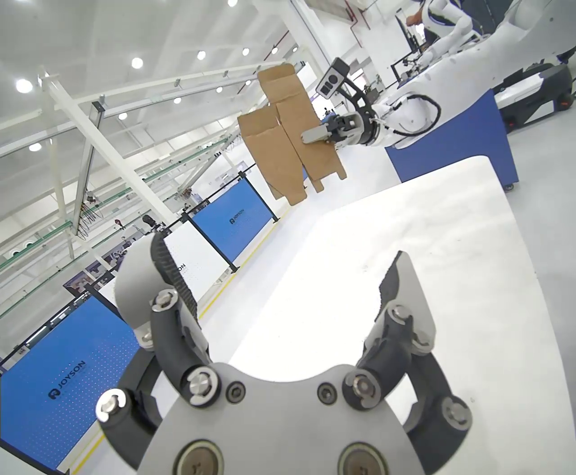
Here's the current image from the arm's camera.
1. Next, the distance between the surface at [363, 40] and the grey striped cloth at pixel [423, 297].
I don't see any grey striped cloth in this image.
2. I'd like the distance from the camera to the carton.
0.38 m
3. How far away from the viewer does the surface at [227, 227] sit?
3.60 m
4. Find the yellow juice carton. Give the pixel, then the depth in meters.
I can't see the yellow juice carton here.
